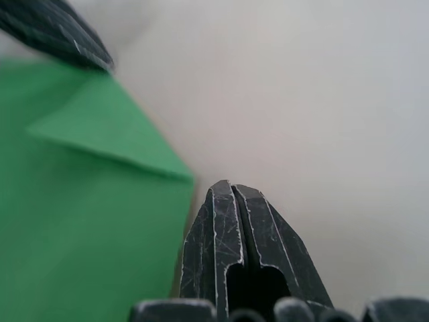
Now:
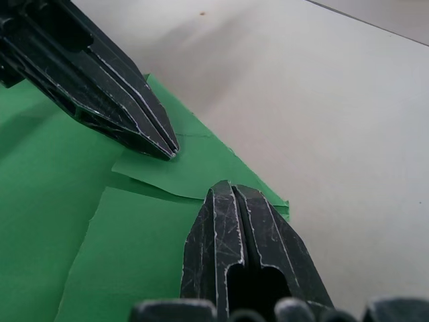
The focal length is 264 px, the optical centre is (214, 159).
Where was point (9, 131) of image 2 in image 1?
out of view
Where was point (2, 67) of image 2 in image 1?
out of view
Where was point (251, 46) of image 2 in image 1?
out of view
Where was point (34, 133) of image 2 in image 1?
out of view
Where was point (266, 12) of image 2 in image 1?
out of view
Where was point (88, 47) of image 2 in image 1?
out of view
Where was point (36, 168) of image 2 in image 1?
out of view
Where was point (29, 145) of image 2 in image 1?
out of view
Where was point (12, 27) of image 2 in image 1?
out of view
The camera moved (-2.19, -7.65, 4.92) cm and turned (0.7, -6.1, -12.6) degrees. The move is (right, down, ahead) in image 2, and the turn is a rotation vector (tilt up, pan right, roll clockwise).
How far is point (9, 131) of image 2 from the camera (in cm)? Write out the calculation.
In image 1: out of view, so can't triangulate
Estimated depth: about 12.5 cm
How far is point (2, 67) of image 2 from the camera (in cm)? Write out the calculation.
In image 1: out of view, so can't triangulate
Estimated depth: about 10.3 cm
